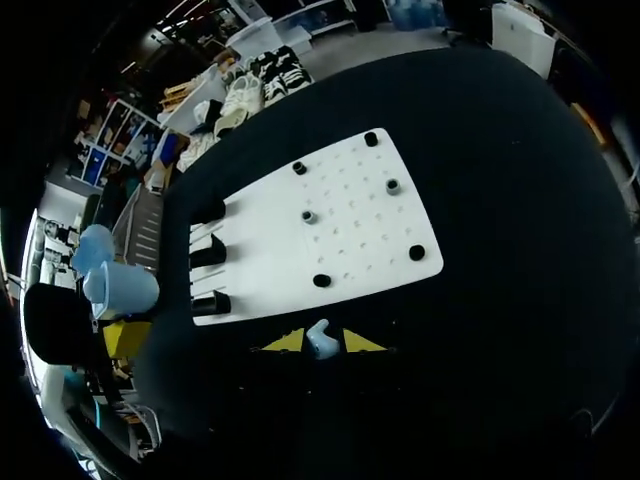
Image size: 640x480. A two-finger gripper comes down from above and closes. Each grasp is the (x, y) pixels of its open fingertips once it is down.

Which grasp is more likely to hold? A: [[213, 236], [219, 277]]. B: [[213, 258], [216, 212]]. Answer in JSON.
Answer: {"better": "A", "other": "finger_hits_object"}

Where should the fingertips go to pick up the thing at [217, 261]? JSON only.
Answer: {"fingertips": [[196, 273], [238, 240]]}

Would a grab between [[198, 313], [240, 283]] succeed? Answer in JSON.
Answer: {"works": true}

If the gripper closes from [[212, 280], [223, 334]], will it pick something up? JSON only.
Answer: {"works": true}

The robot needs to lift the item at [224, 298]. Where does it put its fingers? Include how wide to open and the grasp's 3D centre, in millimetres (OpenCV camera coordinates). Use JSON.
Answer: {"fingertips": [[202, 320], [238, 287]], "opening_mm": 79, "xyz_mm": [-121, 62, 214]}

